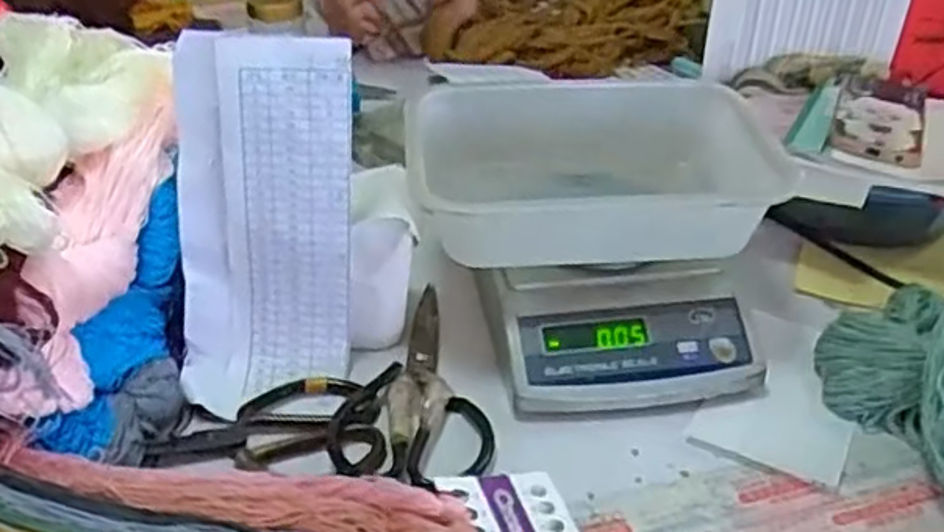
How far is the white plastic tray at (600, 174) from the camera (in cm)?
73.7
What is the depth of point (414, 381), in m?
0.67
